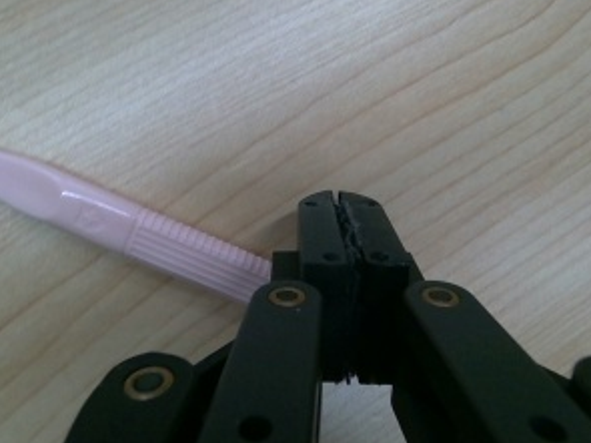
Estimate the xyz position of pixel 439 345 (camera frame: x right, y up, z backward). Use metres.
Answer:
(0.021, -0.018, -0.062)

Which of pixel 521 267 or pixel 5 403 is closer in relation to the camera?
pixel 5 403

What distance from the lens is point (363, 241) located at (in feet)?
0.270

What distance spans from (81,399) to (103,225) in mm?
44

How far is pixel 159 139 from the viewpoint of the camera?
10.4cm

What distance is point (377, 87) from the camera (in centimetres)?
11.2

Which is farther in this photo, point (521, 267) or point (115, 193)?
point (521, 267)

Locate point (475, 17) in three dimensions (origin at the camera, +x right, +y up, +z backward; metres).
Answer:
(0.048, 0.054, -0.115)

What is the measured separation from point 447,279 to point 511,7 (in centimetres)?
7.5

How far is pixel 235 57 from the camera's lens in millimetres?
105

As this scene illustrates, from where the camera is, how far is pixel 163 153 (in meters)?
0.105

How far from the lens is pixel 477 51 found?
11.6 centimetres

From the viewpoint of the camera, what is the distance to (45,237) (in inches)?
4.02

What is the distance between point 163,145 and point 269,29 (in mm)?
38

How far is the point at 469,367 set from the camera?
0.058 meters

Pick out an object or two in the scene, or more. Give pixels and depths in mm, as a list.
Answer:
- pink toothbrush [119,223]: 104 mm

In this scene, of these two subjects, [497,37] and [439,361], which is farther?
[497,37]
